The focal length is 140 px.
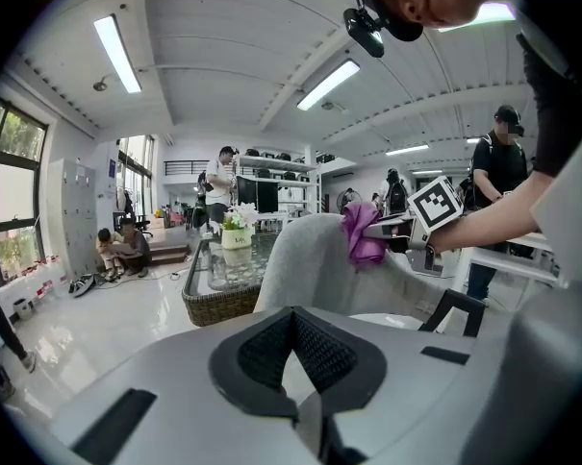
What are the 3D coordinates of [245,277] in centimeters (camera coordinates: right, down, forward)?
(-11.5, 11.4, 35.3)

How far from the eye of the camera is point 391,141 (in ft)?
11.064

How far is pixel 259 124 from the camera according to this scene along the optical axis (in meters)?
2.937

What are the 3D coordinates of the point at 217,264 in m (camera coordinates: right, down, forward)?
(-0.230, 0.101, 0.424)

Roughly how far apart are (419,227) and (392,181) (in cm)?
264.0

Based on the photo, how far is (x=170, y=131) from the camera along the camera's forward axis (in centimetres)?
221.9

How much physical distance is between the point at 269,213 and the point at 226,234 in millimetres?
1713

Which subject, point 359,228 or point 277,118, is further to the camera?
point 277,118

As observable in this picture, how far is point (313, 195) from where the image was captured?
3.915m

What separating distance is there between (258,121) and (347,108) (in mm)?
1976

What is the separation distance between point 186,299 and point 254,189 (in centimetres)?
197.6

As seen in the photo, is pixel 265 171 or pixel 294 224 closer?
pixel 294 224

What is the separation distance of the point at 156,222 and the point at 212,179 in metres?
5.629

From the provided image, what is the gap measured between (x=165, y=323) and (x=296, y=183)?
10.605 feet

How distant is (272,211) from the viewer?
2.308 meters

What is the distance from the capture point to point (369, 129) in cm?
296.6

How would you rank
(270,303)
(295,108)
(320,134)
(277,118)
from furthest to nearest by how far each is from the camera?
(320,134), (277,118), (295,108), (270,303)

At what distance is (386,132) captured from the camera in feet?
9.701

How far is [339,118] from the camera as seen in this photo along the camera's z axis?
2.737m

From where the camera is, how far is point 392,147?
3741mm

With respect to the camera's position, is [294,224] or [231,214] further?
[231,214]

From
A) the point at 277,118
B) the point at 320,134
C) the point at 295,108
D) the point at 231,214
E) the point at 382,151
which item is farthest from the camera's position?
the point at 382,151

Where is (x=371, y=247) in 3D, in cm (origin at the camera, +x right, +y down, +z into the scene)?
(16.4, 3.0, 27.4)
